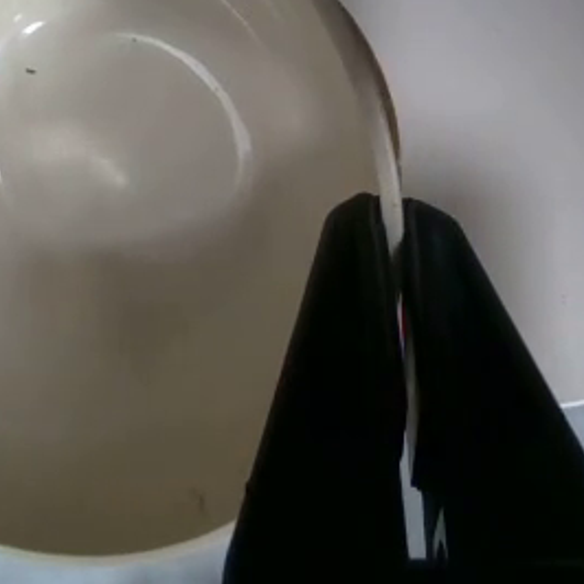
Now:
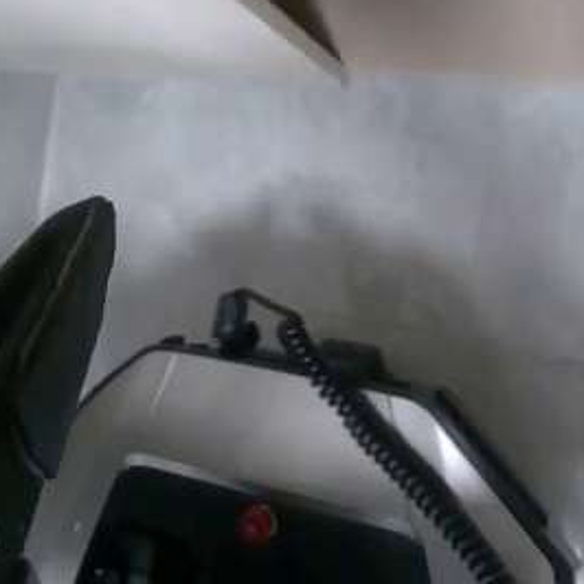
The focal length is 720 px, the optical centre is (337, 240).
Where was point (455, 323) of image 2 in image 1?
out of view
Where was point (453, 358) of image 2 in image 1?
out of view
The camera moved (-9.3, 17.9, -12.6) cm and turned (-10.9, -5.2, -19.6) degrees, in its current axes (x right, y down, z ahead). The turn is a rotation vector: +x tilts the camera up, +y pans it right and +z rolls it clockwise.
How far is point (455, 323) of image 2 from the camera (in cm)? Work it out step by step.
Match in image 1: out of view, so can't triangulate
Depth by eye ≈ 74.1 cm
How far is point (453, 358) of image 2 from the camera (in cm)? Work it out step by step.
Match in image 1: out of view, so can't triangulate
Depth by eye ≈ 74.1 cm
